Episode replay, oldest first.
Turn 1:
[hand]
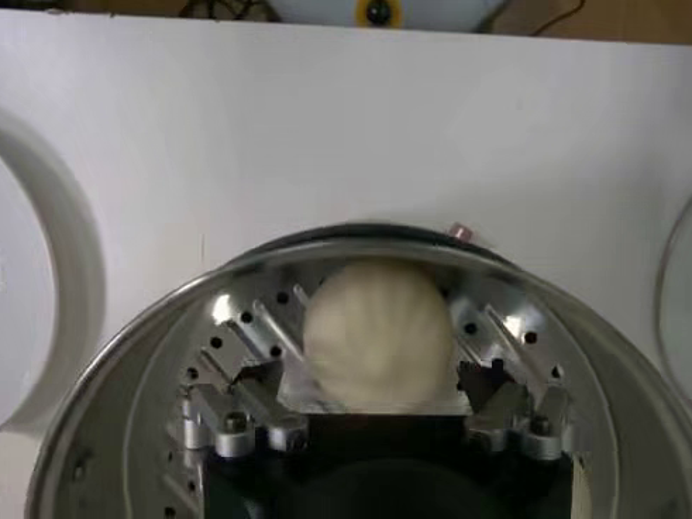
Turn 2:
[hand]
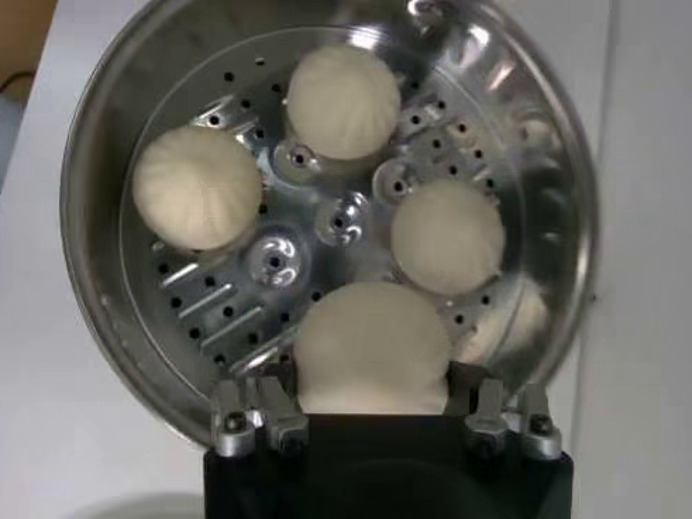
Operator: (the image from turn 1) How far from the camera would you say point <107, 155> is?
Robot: 0.393 meters.
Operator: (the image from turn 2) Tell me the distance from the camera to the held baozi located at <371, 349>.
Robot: 0.222 meters.
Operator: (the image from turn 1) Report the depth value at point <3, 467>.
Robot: 0.218 meters.
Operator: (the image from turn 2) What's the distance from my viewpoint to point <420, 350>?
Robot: 0.222 meters.
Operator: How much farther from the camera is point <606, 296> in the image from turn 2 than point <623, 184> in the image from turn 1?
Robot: 0.122 meters.
